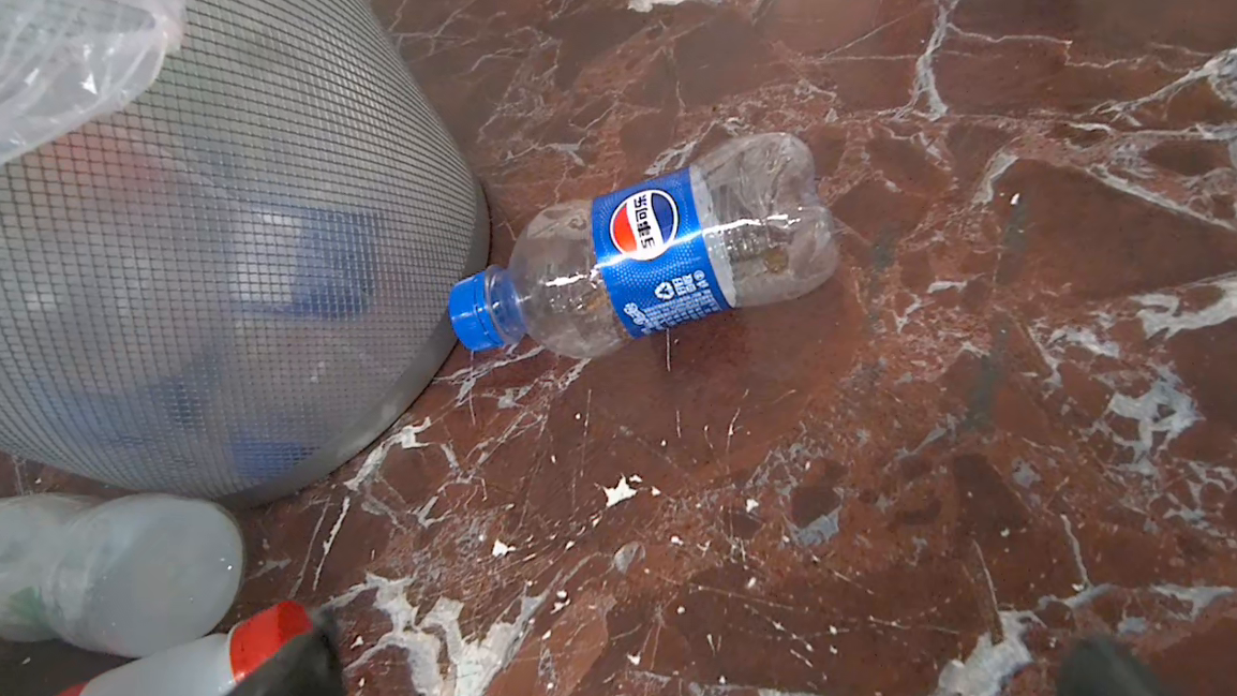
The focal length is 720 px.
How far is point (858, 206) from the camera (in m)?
0.320
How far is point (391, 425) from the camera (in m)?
0.325
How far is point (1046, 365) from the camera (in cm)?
25.8
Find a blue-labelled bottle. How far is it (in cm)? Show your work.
Position in the image: (719, 237)
Edge pixels: (452, 322), (819, 200)
Size in the image = sqrt((819 - 452)**2 + (322 - 200)**2) = 387 px
Physical size ~ 15.4 cm
Distance from the camera = focal length * physical size / size in the image = 720 * 15.4 / 387 = 28.7 cm
